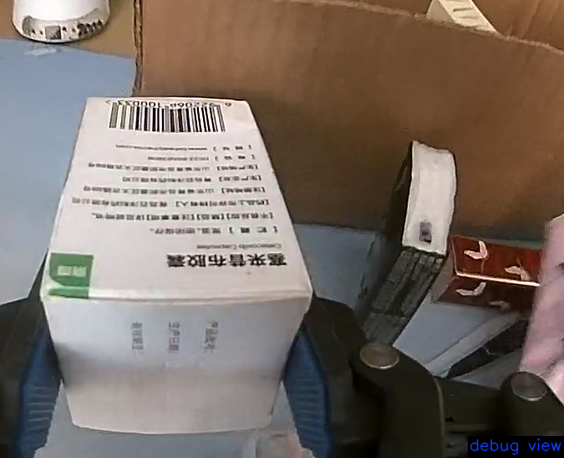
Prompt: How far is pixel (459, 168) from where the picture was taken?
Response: 7.5 inches

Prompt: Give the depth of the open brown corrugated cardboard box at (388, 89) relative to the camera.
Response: 6.3 inches

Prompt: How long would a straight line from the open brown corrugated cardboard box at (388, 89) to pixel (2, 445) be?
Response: 5.7 inches

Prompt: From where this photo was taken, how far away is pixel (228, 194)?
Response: 4.1 inches

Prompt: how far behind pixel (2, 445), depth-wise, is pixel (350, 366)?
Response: 0.9 inches

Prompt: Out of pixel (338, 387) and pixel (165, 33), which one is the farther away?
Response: pixel (165, 33)

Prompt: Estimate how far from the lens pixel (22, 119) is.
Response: 8.9 inches

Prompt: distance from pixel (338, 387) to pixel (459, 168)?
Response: 5.2 inches

